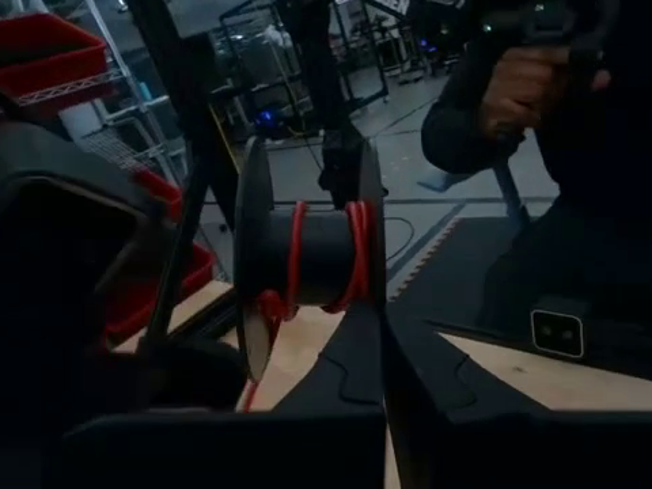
What depth does the camera see the black spool @ (311,251) at? (Unit: m) Reply in plain English.
Answer:
The estimated depth of the black spool @ (311,251) from the camera is 0.12 m.
how far away is point (414,249) from the camera in this shot
(Unit: m) Reply in plain English.
Answer:
Looking through the camera, point (414,249) is about 2.37 m away.
Which is farther out, point (232,84) or point (414,201)? Reply in plain English.
Answer:
Of point (232,84) and point (414,201), the more remote from the camera is point (232,84).
Estimate depth: point (359,251). (Unit: m) Reply in plain English.
Answer:
Looking through the camera, point (359,251) is about 0.12 m away.
Identify the one closer to the camera: point (238,107) or point (7,151). Reply in plain English.
Answer:
When point (238,107) and point (7,151) are compared by distance to the camera, the closer is point (7,151).
depth of point (228,321)
(Unit: m) Reply in plain English.
Answer:
The distance from the camera to point (228,321) is 0.65 m.
